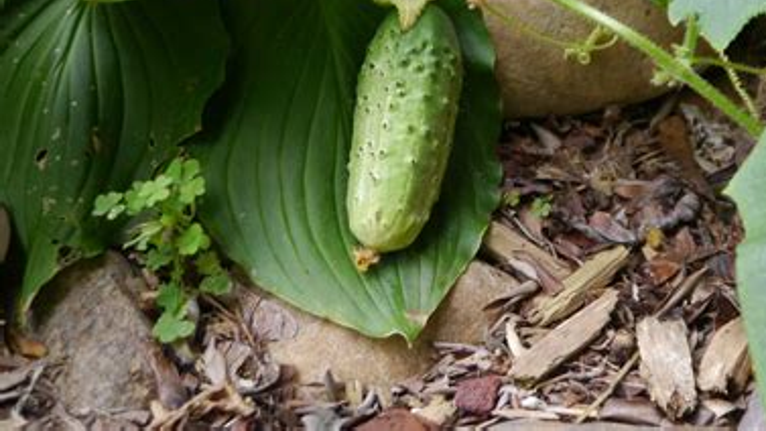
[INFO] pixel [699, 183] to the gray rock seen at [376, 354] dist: 0.189 m.
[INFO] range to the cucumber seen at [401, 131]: 0.837 m.
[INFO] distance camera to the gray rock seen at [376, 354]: 0.849 m.
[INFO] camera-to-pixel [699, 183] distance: 0.913 m.
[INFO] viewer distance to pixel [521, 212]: 0.908 m.
